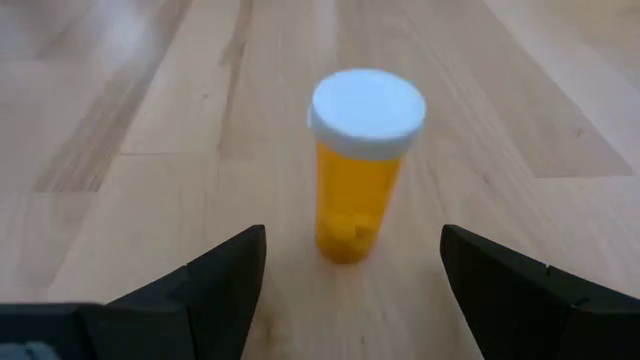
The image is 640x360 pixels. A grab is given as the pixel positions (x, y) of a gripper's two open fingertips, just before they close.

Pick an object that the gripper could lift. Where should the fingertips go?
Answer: [[275, 168], [435, 195]]

